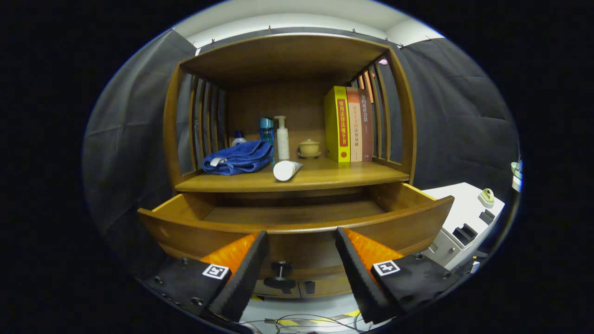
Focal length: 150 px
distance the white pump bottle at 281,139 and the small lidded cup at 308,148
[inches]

About 4.3 inches, straight-line.

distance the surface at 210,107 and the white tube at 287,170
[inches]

About 17.2 inches, straight-line.

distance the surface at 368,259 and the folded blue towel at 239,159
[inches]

About 14.3 inches, straight-line.

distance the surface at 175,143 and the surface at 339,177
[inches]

About 15.7 inches, straight-line.

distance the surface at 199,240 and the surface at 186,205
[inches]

About 7.3 inches, straight-line.

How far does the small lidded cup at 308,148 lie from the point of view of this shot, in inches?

20.8 inches.

